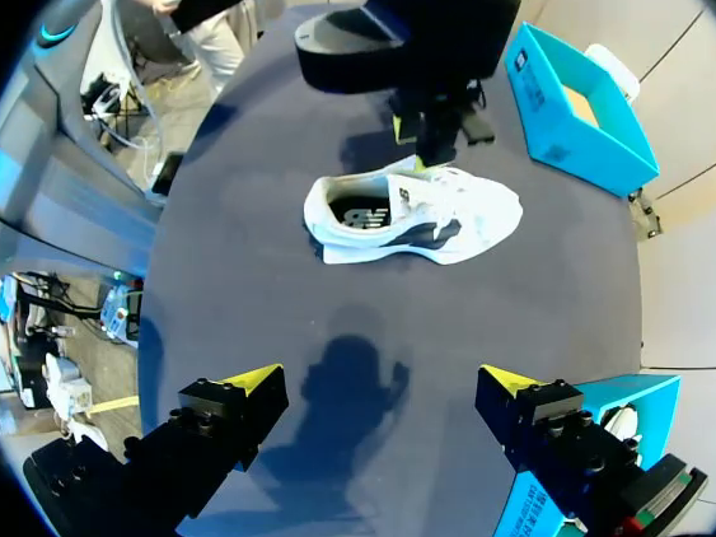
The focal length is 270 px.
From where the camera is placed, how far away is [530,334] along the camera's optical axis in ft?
1.079

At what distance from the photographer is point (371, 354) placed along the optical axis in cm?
32.9

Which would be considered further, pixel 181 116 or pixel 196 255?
pixel 181 116

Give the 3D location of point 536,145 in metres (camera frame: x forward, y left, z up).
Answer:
(0.371, -0.318, 0.228)

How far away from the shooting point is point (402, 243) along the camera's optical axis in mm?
310

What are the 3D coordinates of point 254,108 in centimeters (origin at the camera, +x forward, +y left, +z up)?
(41.8, 20.2, 30.1)

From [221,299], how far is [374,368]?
0.757ft

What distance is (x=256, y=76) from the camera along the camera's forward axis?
1.448 feet

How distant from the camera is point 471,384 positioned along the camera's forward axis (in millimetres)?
317

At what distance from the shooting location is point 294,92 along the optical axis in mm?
425

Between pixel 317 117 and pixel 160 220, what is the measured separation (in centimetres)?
32.7

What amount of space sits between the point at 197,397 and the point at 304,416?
11.33 inches

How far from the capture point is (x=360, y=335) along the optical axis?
334mm

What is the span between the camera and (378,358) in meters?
0.328

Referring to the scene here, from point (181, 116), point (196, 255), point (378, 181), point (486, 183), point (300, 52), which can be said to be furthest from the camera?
point (181, 116)

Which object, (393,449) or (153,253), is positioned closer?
(393,449)

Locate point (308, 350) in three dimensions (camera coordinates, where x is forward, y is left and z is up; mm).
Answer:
(331, 65, -105)

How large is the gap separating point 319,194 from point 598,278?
493 millimetres

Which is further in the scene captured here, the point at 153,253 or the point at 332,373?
the point at 153,253

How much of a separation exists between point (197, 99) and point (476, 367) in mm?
2181

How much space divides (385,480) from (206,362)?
0.998 feet

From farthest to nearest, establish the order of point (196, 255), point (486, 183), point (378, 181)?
point (196, 255)
point (486, 183)
point (378, 181)

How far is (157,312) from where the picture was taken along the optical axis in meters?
0.339
